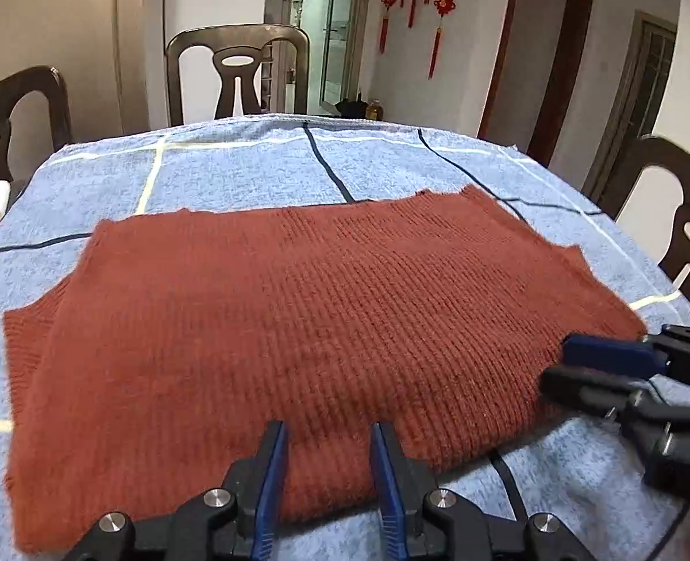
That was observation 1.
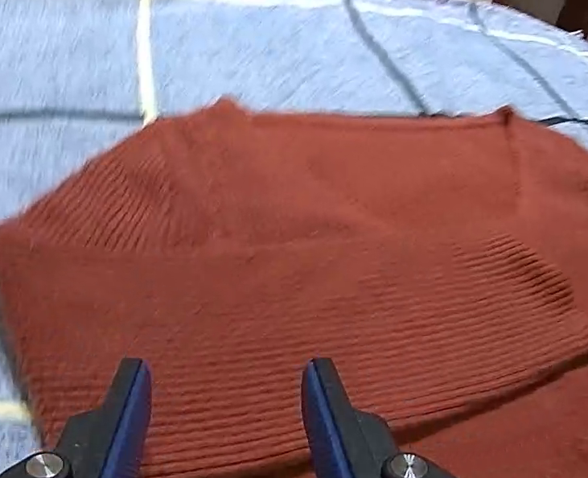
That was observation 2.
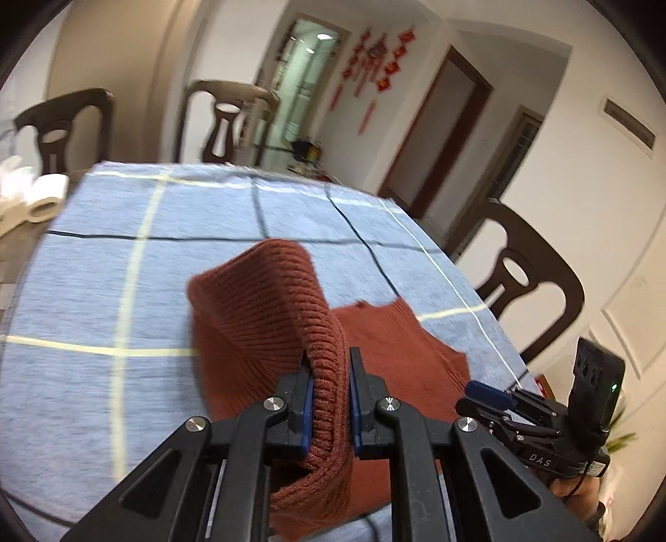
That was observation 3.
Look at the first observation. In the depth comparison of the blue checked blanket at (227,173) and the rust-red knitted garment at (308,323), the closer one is the rust-red knitted garment.
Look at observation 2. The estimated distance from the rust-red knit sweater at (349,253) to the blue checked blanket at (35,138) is 6.2 inches.
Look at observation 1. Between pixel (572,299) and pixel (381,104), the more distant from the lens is pixel (381,104).
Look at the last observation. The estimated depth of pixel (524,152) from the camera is 73.0 inches.
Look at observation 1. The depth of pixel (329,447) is 4.5 inches.
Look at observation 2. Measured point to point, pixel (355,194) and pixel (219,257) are 3.0 inches apart.
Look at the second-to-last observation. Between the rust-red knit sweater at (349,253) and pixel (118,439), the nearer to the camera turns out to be pixel (118,439).
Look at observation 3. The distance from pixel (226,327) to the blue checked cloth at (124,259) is 7.1 inches.
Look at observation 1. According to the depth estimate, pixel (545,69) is 87.1 inches from the camera.
